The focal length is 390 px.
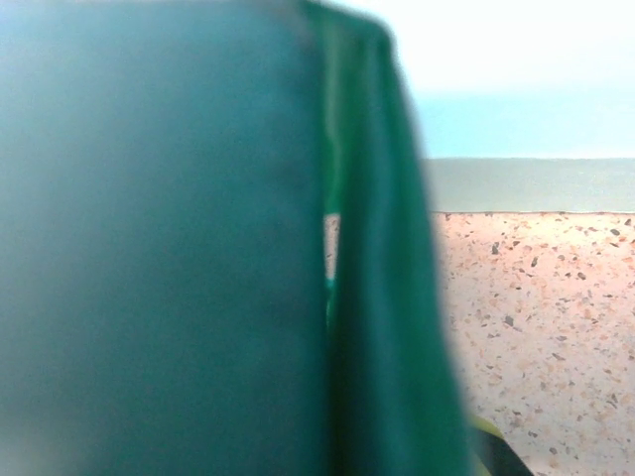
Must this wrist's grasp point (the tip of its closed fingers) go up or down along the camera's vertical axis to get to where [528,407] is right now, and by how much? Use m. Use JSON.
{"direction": "down", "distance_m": 0.027}

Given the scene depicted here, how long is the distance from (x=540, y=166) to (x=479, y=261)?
0.154ft

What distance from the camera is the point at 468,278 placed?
0.168 metres

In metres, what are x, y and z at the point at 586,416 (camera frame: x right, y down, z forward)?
(0.097, 0.063, 0.139)

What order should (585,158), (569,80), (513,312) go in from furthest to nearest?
(569,80), (513,312), (585,158)

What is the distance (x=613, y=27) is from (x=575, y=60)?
1.01 inches

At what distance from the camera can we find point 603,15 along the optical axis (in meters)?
0.197

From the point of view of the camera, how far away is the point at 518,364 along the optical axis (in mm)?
150

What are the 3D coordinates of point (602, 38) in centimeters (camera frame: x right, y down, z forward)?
(14.2, -10.2, 19.3)

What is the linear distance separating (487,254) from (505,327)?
0.106 ft

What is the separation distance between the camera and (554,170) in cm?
14.2

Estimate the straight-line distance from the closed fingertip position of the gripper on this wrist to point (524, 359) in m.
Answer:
0.098

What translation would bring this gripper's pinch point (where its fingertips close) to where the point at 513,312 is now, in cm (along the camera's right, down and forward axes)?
(7.8, -0.6, 6.5)

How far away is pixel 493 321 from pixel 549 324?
0.021 metres

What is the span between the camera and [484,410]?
147mm

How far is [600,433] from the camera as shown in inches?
5.35

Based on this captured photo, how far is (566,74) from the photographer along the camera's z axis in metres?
0.190

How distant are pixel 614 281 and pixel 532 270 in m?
0.030

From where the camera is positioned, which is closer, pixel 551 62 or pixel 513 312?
pixel 513 312

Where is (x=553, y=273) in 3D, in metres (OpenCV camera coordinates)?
(0.097, 0.013, 0.160)

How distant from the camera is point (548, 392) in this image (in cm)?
14.4

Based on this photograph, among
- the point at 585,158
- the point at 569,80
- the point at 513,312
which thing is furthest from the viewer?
the point at 569,80

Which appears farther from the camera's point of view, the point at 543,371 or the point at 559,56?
the point at 559,56

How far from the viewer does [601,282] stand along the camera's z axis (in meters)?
0.154

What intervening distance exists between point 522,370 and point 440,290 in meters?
0.043
